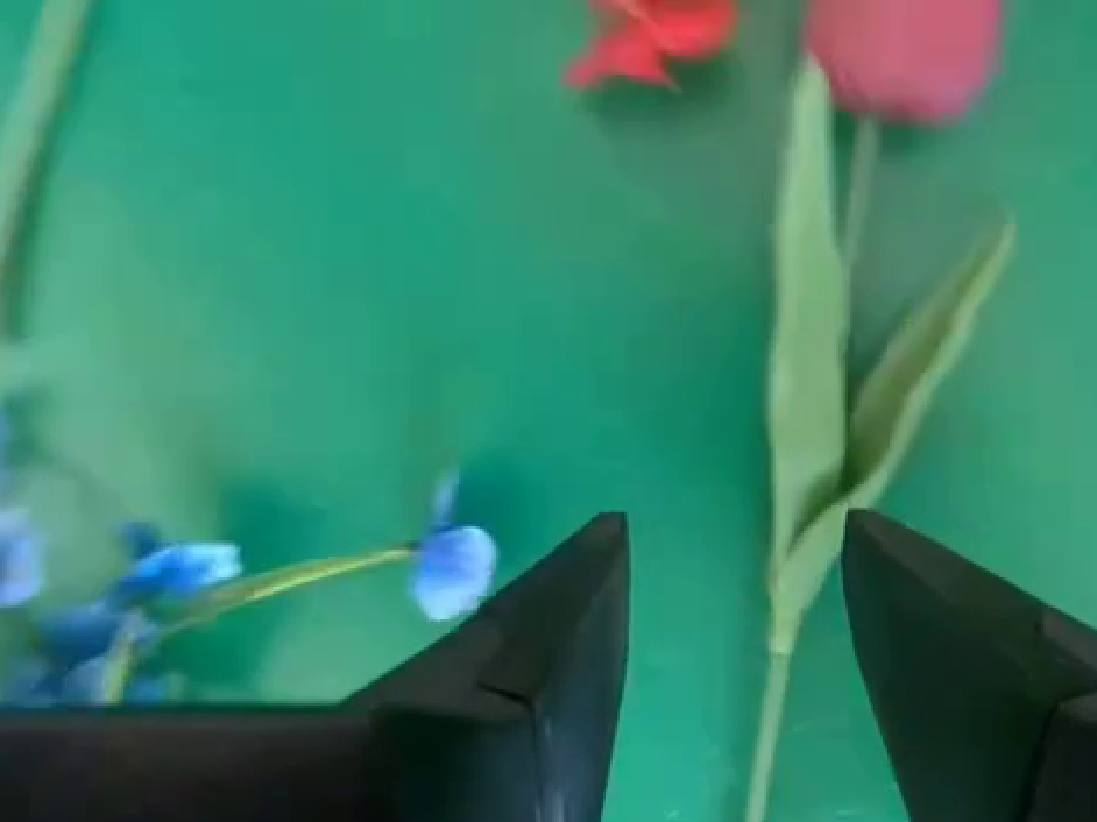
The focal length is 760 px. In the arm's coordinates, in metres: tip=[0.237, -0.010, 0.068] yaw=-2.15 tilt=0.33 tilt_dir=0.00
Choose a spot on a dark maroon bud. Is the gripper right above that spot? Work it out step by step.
Dark maroon bud: at (902, 47)
Where the gripper would land: (761, 464)
Offset right in the image ≈ 0.029 m
Offset up in the image ≈ 0.091 m
Image right, in the arm's axes = (cos(yaw), sin(yaw)) = (cos(-2.15), sin(-2.15)) = (-0.547, -0.837)
Image up, in the arm's axes = (-sin(yaw), cos(yaw)) = (0.837, -0.547)
Move = offset right · image right + offset up · image up = 0.029 · (-0.547, -0.837) + 0.091 · (0.837, -0.547) = (0.060, -0.074) m
Goal = tip + move = (0.237, -0.010) + (0.060, -0.074) = (0.297, -0.084) m
Distance to move = √(0.060² + (-0.074)²) = 0.095 m
Lined up (within 0.02 m)? 0.095 ≥ 0.02, so no
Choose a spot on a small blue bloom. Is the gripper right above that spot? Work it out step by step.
Small blue bloom: at (453, 567)
Where the gripper would land: (761, 464)
Offset right in the image ≈ -0.075 m
Offset up in the image ≈ -0.025 m
Image right, in the arm's axes = (cos(yaw), sin(yaw)) = (cos(-2.15), sin(-2.15)) = (-0.547, -0.837)
Image up, in the arm's axes = (-sin(yaw), cos(yaw)) = (0.837, -0.547)
Move = offset right · image right + offset up · image up = -0.075 · (-0.547, -0.837) + (-0.025) · (0.837, -0.547) = (0.020, 0.076) m
Goal = tip + move = (0.237, -0.010) + (0.020, 0.076) = (0.257, 0.066) m
Distance to move = √(0.020² + 0.076²) = 0.079 m
Lined up (within 0.02 m)? 0.079 ≥ 0.02, so no
